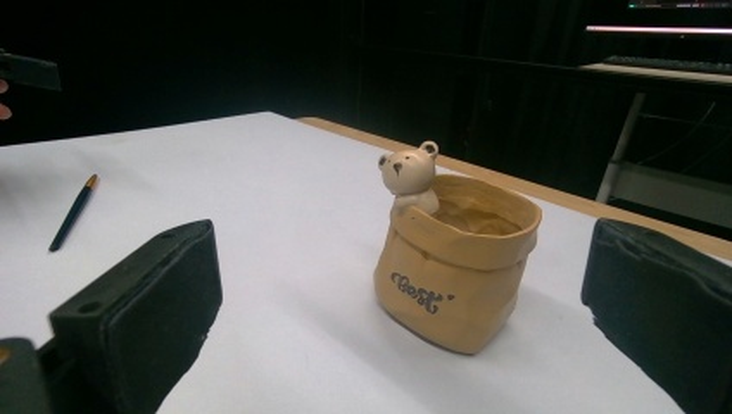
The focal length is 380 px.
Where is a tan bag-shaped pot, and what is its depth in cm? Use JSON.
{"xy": [448, 271], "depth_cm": 18.4}
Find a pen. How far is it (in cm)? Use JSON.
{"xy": [85, 194], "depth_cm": 34.2}
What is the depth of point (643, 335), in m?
0.071
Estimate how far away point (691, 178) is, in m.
1.324
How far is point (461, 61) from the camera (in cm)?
115.9
